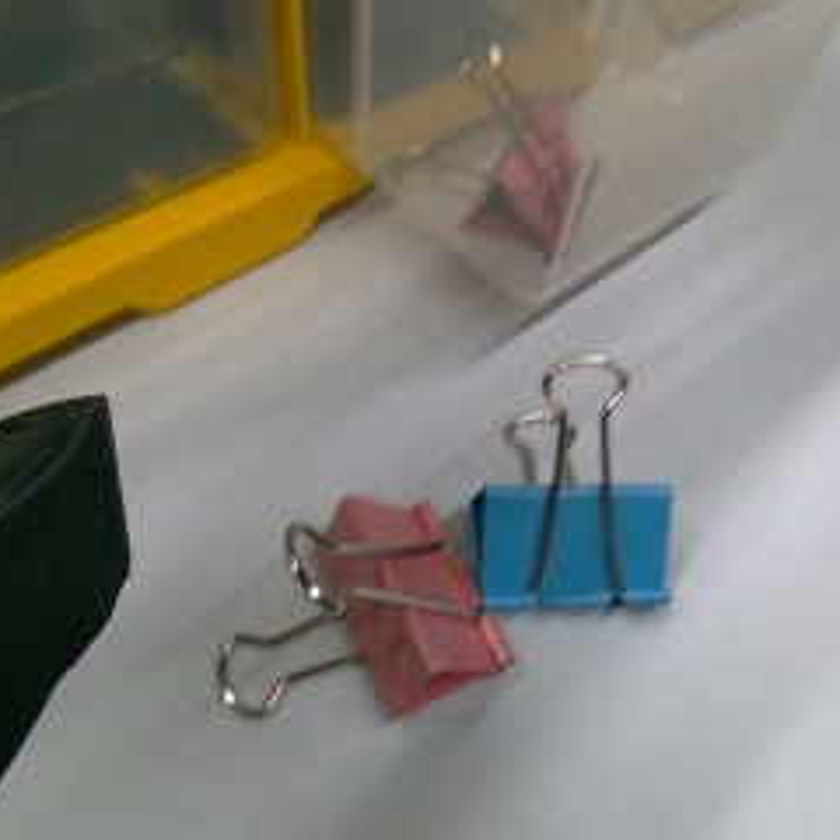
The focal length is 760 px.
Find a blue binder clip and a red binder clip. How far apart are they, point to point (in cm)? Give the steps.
Blue binder clip: pixel (572, 537), depth ≈ 16.3 cm
Red binder clip: pixel (404, 600), depth ≈ 14.8 cm
Offset in the image plane ≈ 3.7 cm
Depth offset = 16.3 - 14.8 = 1.5 cm
Total distance = √(offset in the image plane² + depth offset²) = √(3.7² + 1.5²) = 4.0 cm
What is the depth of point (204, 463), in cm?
18.2
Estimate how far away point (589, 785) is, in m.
0.147
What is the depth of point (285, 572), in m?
0.168
